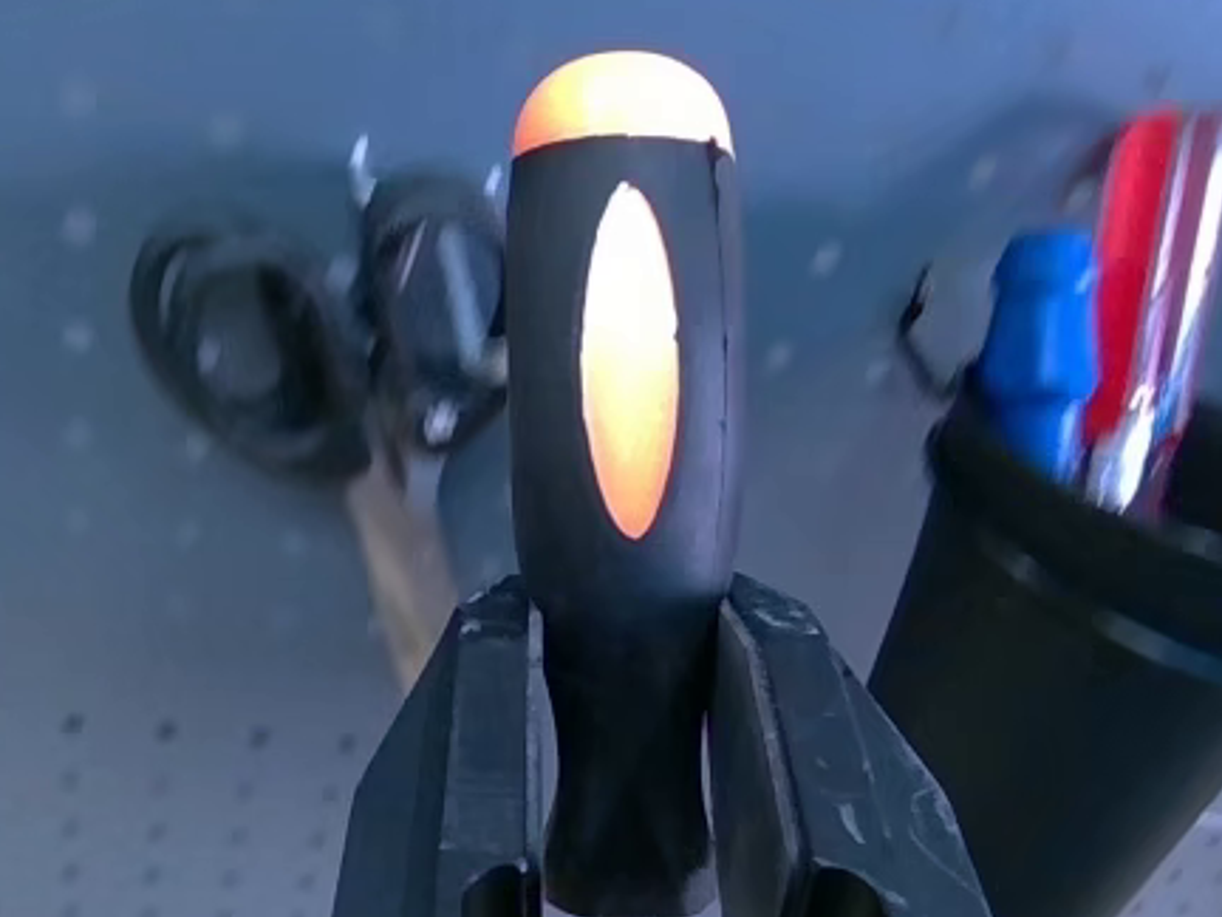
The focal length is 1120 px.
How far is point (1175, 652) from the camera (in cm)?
17.4
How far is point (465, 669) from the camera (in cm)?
10.5
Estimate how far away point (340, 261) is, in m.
0.218
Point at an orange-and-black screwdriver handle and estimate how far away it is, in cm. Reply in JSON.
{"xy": [620, 219], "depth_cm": 11.2}
